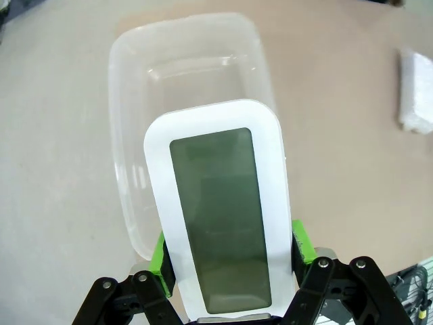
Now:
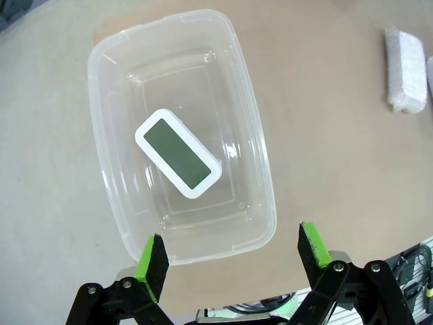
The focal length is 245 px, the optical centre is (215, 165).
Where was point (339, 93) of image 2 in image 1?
[352, 108]
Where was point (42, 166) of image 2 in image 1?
[47, 153]
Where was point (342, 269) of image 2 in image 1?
on the gripper
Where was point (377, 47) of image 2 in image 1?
[393, 66]
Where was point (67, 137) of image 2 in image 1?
[76, 127]
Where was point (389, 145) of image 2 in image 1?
[396, 163]
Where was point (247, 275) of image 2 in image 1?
hidden
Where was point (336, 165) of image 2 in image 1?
[343, 178]
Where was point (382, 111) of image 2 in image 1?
[392, 129]
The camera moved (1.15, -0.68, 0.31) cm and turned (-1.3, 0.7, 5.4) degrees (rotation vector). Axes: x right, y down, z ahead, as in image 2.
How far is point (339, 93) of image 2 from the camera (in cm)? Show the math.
Same point in image 1: (352, 108)
Lens distortion: too large to triangulate
Depth ≈ 38.6 cm
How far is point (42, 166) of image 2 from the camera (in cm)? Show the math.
Same point in image 1: (47, 153)
Lens distortion: too large to triangulate
Depth ≈ 129.2 cm
